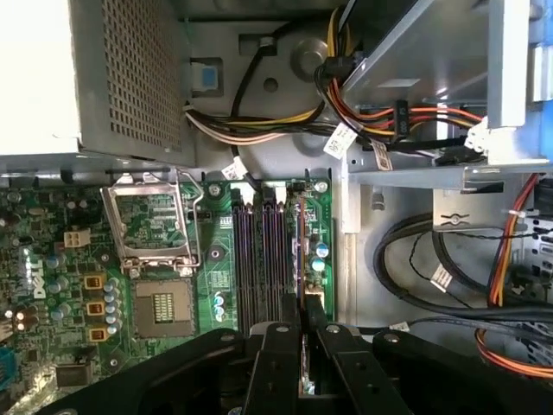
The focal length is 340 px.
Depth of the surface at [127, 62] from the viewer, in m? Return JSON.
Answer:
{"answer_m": 0.118}
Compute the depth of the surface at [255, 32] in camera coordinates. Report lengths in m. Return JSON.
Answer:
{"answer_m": 0.229}
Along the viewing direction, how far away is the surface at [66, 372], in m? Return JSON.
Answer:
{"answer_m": 0.236}
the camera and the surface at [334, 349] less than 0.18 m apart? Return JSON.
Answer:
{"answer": true}
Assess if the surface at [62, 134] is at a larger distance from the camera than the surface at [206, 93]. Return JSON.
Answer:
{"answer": false}
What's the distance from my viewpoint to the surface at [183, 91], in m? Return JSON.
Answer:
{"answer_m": 0.205}
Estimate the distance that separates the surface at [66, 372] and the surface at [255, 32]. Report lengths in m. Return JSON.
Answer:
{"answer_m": 0.268}
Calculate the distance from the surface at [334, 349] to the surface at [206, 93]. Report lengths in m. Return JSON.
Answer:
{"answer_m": 0.188}
